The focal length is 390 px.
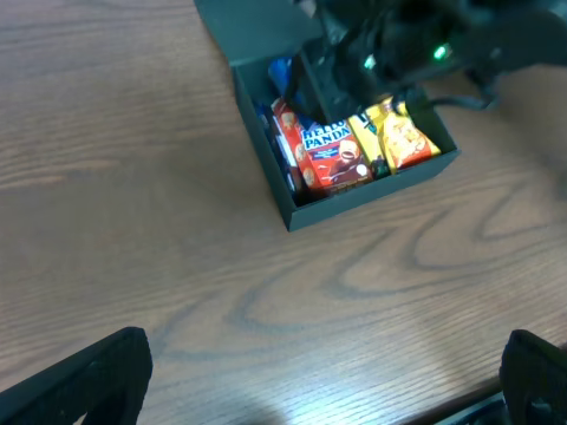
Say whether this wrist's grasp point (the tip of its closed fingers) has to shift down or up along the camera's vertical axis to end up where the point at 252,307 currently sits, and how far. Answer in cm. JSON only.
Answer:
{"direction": "down", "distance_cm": 7.0}

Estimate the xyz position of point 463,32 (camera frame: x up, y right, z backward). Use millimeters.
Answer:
(90, 90, -183)

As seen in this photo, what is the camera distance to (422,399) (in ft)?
1.312

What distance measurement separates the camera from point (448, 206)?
0.464 metres

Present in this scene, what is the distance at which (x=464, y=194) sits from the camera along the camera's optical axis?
470 mm

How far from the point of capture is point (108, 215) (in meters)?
0.454

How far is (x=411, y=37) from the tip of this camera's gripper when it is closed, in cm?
19.8

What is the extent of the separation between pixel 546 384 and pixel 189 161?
1.465 feet

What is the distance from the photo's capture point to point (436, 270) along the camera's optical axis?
0.441 meters

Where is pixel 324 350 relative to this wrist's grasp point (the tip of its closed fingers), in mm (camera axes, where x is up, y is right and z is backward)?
(-116, 36, -319)

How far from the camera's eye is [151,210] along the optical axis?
1.498 ft

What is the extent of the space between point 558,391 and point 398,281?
0.381 metres

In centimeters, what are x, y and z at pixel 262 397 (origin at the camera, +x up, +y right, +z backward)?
(-19.2, -2.1, -40.1)

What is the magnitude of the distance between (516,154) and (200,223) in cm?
42.2

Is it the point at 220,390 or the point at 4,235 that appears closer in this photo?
the point at 220,390

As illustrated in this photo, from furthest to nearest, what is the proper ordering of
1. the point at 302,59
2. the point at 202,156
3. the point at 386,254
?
the point at 202,156 → the point at 386,254 → the point at 302,59

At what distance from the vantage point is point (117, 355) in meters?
0.086

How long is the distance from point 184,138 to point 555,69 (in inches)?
21.34

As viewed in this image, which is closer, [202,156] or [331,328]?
[331,328]

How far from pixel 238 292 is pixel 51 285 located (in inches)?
7.71

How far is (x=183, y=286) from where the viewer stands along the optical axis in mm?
433

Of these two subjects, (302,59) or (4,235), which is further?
(4,235)

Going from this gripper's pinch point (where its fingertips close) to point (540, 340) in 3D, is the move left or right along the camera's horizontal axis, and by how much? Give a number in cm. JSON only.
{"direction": "right", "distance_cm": 4.8}

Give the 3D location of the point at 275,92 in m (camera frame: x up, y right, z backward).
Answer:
(0.152, -0.009, -0.490)

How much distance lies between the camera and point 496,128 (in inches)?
19.65

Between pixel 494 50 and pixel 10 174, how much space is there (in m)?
0.505

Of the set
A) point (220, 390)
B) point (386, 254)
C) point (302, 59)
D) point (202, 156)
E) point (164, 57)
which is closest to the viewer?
point (302, 59)
